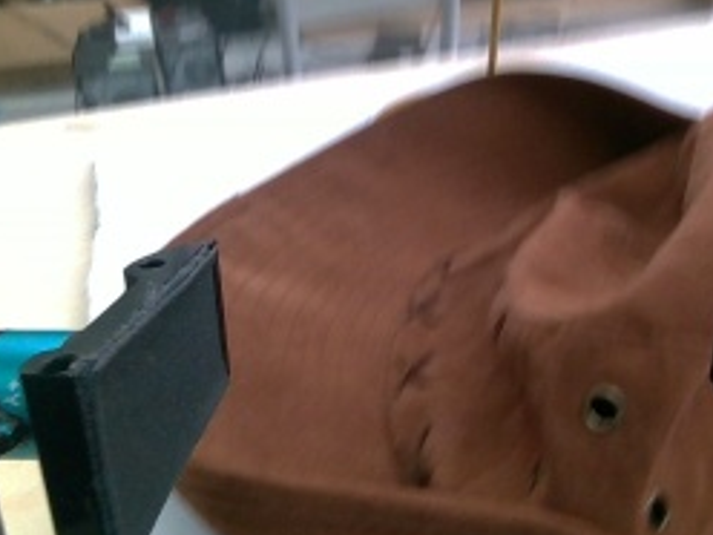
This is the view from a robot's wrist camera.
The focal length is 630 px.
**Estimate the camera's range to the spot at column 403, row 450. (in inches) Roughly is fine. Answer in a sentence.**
Looking through the camera, the spot at column 403, row 450 is about 8 inches away.

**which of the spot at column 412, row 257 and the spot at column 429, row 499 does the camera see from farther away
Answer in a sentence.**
Ranking the spot at column 412, row 257 and the spot at column 429, row 499 by depth, the farther comes out as the spot at column 412, row 257.

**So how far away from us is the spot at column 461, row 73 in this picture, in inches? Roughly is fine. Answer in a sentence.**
From where the picture was taken, the spot at column 461, row 73 is about 21 inches away.

